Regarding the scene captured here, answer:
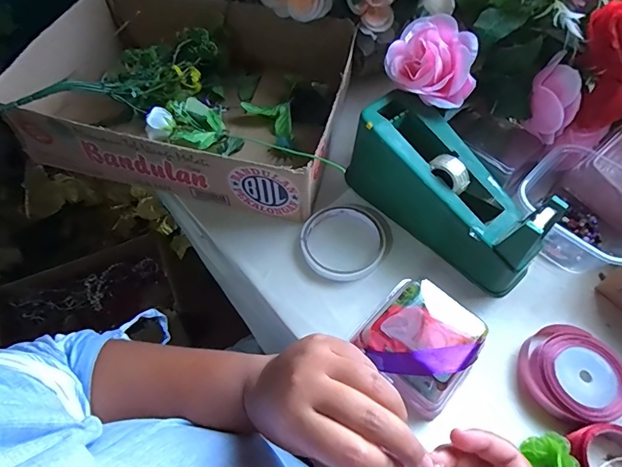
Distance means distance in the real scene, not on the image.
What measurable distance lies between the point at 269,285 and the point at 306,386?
18.3 centimetres

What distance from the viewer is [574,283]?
16.21 inches

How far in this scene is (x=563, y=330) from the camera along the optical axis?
368 millimetres

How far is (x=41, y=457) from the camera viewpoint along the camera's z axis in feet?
0.66

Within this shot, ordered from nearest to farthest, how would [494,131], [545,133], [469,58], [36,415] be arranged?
[36,415] < [469,58] < [545,133] < [494,131]

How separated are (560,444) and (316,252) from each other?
0.854 feet

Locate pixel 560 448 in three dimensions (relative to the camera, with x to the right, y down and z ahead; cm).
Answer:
(19.1, 16.4, 31.5)

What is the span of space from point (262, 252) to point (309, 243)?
0.165 ft

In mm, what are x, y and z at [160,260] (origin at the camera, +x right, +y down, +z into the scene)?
(-385, 70, 1049)

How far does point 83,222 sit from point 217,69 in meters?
0.62

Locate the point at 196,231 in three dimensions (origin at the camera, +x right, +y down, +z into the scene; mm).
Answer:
(-141, -3, 507)

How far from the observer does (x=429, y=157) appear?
404 mm

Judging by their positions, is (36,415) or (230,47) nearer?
(36,415)

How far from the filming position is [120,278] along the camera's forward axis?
1.01m

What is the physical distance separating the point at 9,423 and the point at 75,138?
308mm

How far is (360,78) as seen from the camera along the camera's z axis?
58.7cm

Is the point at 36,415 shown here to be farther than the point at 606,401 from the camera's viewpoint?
No

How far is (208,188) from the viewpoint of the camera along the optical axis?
449 mm

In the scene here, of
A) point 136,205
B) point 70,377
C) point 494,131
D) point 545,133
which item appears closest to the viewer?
point 70,377

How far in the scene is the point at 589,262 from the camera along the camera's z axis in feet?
1.38

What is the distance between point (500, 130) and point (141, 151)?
15.78 inches

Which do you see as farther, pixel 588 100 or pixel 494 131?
pixel 494 131

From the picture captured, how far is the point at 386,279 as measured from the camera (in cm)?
42.0
